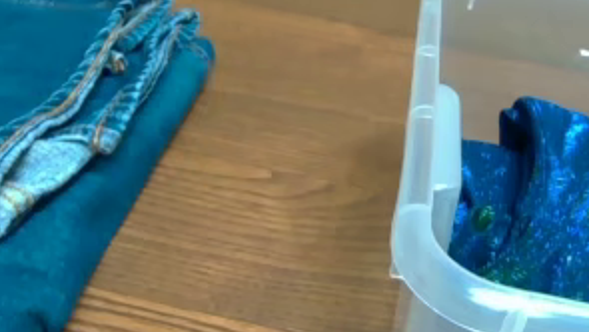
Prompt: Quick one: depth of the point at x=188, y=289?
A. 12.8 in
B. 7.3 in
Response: A. 12.8 in

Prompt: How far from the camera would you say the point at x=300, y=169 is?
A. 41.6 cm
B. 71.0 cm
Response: A. 41.6 cm

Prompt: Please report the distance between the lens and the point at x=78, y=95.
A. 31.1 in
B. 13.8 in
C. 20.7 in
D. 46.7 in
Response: B. 13.8 in

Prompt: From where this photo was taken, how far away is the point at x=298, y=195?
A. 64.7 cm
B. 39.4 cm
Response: B. 39.4 cm

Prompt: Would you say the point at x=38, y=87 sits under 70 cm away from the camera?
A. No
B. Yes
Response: B. Yes

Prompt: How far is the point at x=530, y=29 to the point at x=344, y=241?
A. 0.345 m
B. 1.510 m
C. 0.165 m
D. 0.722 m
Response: C. 0.165 m

